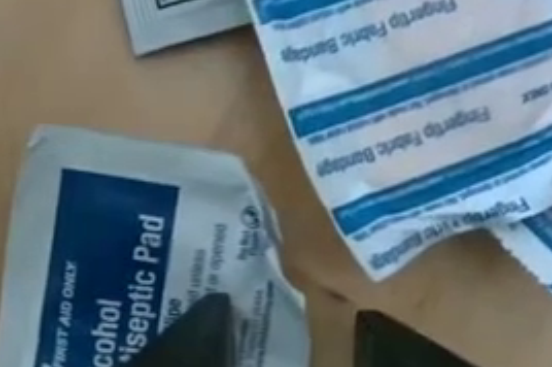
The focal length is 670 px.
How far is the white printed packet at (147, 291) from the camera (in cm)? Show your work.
True span ≈ 4.8 cm
Opposite edges: (5, 275), (304, 309)
Span in the image = √((304 − 5)² + (309 − 275)²) = 301 px
Distance from the camera = focal length × true span ÷ span in the image = 670 × 4.8 ÷ 301 = 10.7 cm
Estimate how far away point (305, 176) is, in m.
0.109
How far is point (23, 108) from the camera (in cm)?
10.7
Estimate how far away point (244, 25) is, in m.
0.109
